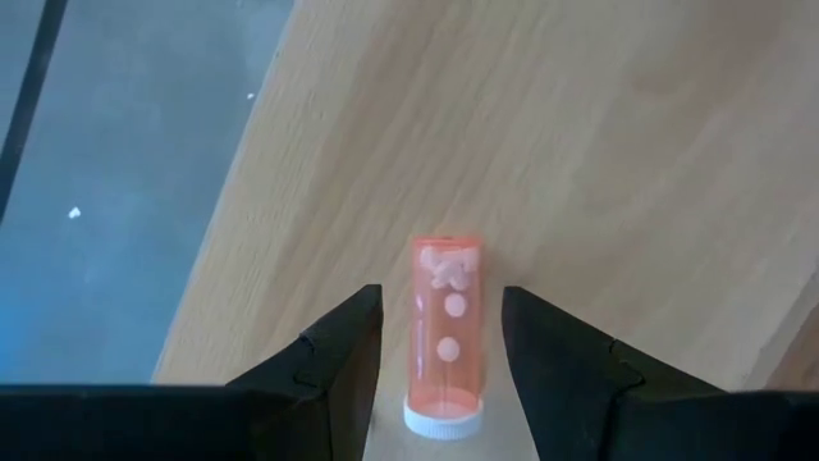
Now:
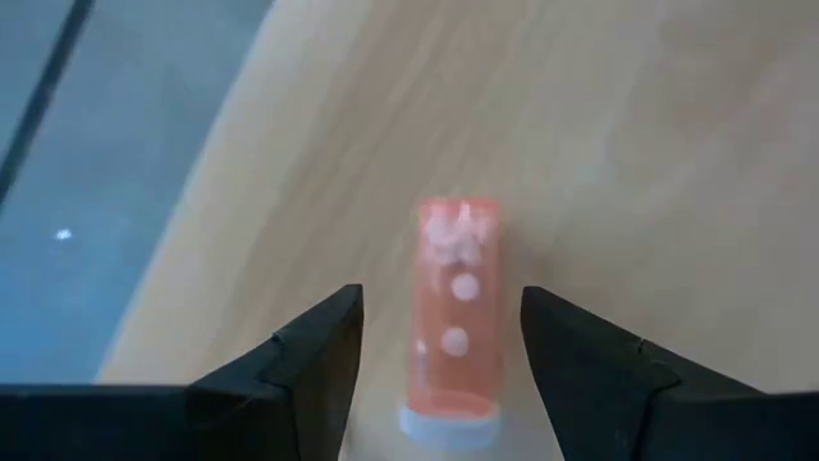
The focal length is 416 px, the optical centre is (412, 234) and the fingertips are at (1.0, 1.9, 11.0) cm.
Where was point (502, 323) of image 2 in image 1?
[486, 331]
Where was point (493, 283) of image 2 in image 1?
[477, 299]
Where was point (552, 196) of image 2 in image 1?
[528, 222]
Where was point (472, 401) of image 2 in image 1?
[462, 400]
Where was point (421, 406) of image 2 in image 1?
[420, 406]
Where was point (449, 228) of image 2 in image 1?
[440, 259]
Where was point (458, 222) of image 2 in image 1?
[447, 254]
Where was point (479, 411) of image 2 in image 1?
[468, 409]
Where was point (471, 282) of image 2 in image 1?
[460, 301]
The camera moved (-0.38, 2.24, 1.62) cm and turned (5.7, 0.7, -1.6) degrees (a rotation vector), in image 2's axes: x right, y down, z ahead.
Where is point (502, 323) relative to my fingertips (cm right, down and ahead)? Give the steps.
Same point in image 1: (486, 331)
Lens distortion: small
Without the rotation = (486, 331) rotated by (-5.7, -0.7, 1.6) degrees = (479, 378)
Disparity in y = 378 - 323 = 55 px
Pixels from centre = 378 - 234 = 144 px
Depth = (focal length * move down - pixels from centre * move ahead) / disparity = (416 * 2.24 - 144 * 1.62) / 55 = (931.84 - 233.28) / 55 = 698.56 / 55 = 12.7 cm
Right of the camera = (x - centre x) * depth / focal length = (502 - 412) * 12.7 / 416 = 2.7 cm
Down from the camera = (y - centre y) * depth / focal length = (323 - 234) * 12.7 / 416 = 2.7 cm
From the fingertips = (right, down, depth) - fingertips = (2.7, 2.7, 12.7) - (1.0, 1.9, 11.0) = (1.7, 0.8, 1.7) cm
Between the fingers? maybe
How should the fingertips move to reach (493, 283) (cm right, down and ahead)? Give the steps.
Same point in image 1: (477, 299)
Lens distortion: small
Without the rotation = (477, 299) rotated by (-5.7, -0.7, 1.6) degrees = (471, 344)
Disparity in y = 344 - 283 = 61 px
Pixels from centre = 344 - 234 = 110 px
Depth = (focal length * move down - pixels from centre * move ahead) / disparity = (416 * 2.24 - 110 * 1.62) / 61 = (931.84 - 178.2) / 61 = 753.64 / 61 = 12.4 cm
Right of the camera = (x - centre x) * depth / focal length = (493 - 412) * 12.4 / 416 = 2.4 cm
Down from the camera = (y - centre y) * depth / focal length = (283 - 234) * 12.4 / 416 = 1.5 cm
From the fingertips = (right, down, depth) - fingertips = (2.4, 1.5, 12.4) - (1.0, 1.9, 11.0) = (1.4, -0.4, 1.4) cm
Between the fingers? no
